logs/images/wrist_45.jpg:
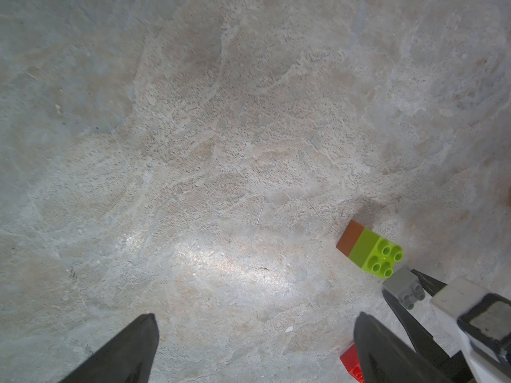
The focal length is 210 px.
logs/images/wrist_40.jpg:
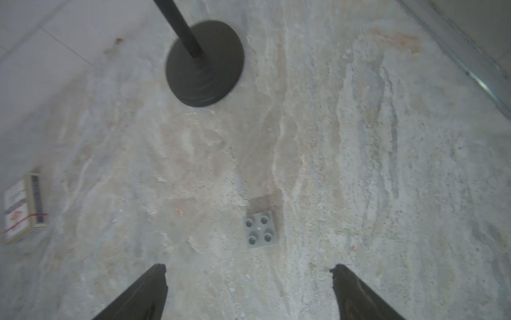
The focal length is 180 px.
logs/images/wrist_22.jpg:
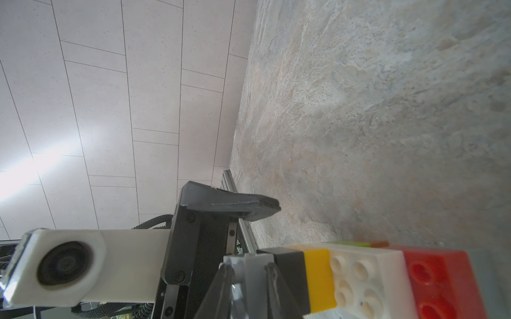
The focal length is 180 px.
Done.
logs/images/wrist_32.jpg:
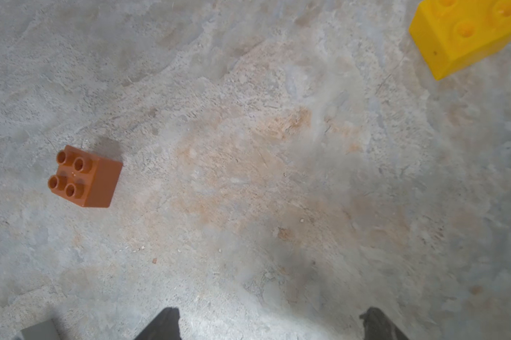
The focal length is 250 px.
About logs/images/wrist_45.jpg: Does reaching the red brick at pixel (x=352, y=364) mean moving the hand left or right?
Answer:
right
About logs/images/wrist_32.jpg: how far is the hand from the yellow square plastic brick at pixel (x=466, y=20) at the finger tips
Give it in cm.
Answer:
14.5
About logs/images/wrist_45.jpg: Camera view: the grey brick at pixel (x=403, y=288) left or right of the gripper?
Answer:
right
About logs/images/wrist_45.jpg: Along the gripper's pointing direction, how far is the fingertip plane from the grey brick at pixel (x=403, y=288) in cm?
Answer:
10.3
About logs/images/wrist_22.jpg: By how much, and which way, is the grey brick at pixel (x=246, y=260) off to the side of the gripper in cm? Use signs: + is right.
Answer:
-0.1
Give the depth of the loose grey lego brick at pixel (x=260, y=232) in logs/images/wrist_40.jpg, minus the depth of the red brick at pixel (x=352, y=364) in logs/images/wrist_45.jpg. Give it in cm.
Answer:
-6.9
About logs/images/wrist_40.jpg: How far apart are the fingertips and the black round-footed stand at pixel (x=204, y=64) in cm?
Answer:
25.0
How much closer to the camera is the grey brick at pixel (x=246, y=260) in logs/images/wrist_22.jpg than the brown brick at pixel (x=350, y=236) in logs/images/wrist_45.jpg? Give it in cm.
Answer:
9.9
